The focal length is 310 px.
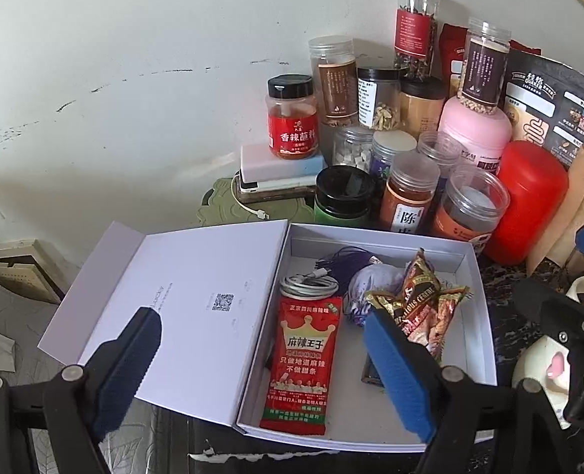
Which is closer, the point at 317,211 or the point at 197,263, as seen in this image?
the point at 197,263

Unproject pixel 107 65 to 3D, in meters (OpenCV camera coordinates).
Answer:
(-0.260, -0.246, 0.330)

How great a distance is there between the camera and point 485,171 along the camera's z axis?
13.30 inches

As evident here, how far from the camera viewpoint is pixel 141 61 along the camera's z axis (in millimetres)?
340

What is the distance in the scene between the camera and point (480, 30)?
0.835ft

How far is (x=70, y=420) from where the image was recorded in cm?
4.7

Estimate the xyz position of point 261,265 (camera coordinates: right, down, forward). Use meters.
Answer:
(-0.031, 0.029, 0.311)

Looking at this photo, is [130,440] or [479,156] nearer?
[479,156]

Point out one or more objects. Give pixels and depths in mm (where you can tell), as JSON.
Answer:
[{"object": "red snack packet", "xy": [303, 361], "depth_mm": 270}, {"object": "coiled white cable", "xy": [308, 287]}, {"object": "open white box", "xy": [481, 297], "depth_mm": 281}, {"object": "red-labelled spice jar", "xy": [292, 122], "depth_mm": 382}, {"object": "black-lidded green jar", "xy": [343, 197], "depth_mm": 354}, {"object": "purple pouch", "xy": [361, 289], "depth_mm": 311}]

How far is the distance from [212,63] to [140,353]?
1.312ft

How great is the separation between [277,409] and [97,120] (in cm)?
47.0

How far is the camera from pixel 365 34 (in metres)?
0.358

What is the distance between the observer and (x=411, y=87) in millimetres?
361

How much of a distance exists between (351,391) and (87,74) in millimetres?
534

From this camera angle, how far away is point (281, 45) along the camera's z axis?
362 mm

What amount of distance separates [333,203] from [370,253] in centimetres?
7.5

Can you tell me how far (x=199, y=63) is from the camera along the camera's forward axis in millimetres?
362

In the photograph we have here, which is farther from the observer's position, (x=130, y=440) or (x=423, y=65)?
(x=130, y=440)
